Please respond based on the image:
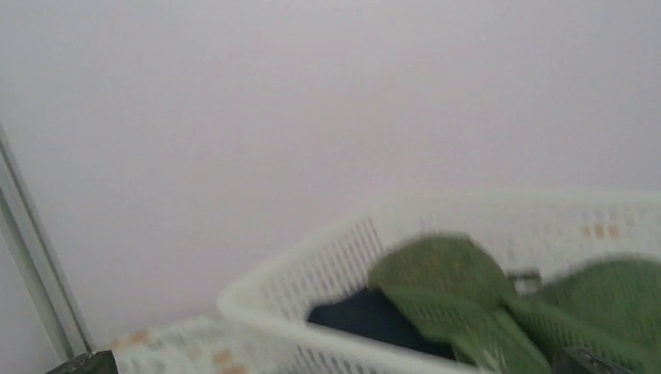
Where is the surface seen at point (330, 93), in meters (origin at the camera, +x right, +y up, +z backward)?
(0.000, 0.104, -0.520)

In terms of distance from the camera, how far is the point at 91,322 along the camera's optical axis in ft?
1.829

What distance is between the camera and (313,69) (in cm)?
51.1

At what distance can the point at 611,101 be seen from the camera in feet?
1.838

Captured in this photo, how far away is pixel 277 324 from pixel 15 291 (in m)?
0.364

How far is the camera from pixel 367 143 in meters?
0.539

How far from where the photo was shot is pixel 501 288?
0.341m

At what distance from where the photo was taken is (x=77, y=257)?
0.536 m

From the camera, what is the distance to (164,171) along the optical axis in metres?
0.522

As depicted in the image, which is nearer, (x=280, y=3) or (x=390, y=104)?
(x=280, y=3)

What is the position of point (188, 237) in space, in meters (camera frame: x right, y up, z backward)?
(-0.169, -0.060, -0.544)

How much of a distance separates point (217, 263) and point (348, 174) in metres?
0.192

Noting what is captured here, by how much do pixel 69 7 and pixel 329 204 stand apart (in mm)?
343

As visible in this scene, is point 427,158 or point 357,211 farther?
point 427,158

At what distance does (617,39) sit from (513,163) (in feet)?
0.590

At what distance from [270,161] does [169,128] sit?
117mm

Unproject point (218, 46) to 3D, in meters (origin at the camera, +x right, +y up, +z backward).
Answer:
(-0.119, 0.149, -0.494)

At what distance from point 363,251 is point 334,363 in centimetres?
21.8

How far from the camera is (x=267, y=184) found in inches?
21.22

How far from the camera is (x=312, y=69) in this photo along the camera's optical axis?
1.676 ft

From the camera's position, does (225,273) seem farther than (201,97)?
Yes
